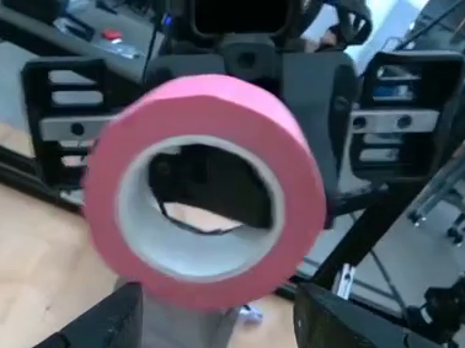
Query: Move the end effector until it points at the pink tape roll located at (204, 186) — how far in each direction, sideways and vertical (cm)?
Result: left 0.1 centimeters; up 1.9 centimeters
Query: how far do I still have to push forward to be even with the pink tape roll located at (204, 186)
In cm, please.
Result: 4.5 centimeters
